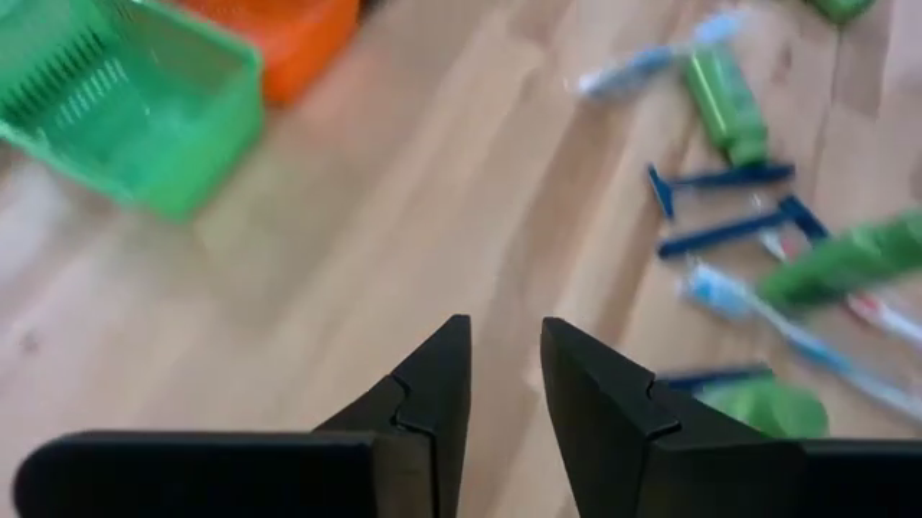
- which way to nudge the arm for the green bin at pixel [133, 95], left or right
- left
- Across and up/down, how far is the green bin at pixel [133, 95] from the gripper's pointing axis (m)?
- left by 0.234 meters; up by 0.056 meters
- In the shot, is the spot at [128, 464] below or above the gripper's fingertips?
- below
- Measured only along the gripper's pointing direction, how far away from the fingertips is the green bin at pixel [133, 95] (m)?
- 0.233 meters
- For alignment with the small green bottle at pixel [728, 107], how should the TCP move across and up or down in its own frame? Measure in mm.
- right by 180 millimeters; up by 47 millimeters
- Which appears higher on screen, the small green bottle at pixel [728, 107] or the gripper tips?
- the small green bottle at pixel [728, 107]
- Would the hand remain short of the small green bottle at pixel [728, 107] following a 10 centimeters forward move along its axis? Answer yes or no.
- yes
